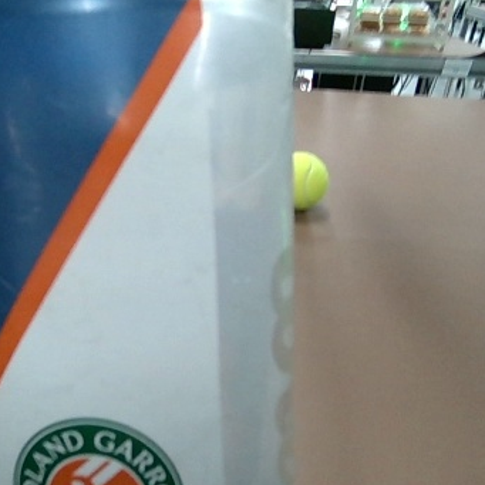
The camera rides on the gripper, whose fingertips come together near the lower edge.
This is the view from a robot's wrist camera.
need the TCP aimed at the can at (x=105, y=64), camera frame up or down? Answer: Up, as the camera sees it.
